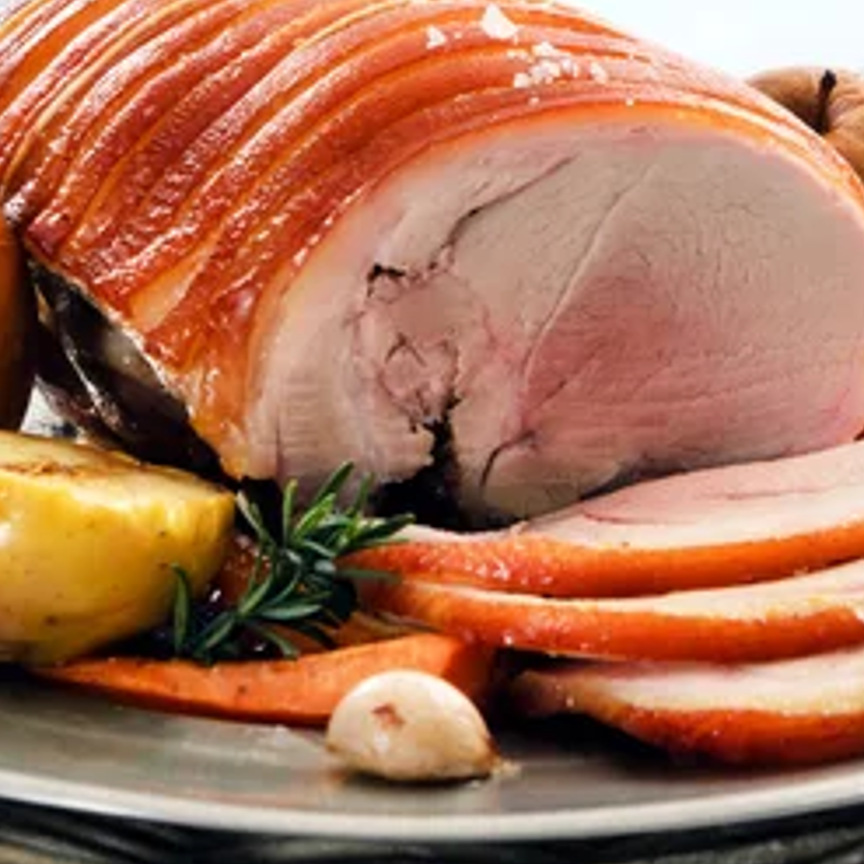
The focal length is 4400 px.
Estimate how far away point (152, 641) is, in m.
0.846
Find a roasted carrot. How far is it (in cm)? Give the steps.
Location: (274, 680)
Endpoints: (40, 673), (491, 666)
Size in pixels = sqrt((491 - 40)^2 + (673 - 666)^2) = 451 px
Physical size ≈ 8.5 cm
Distance = focal length * physical size / size in pixels = 4400 * 8.5 / 451 = 82.9 cm
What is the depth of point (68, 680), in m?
0.830
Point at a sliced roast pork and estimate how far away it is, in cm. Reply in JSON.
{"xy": [428, 225], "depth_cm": 89.5}
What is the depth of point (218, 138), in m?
0.899
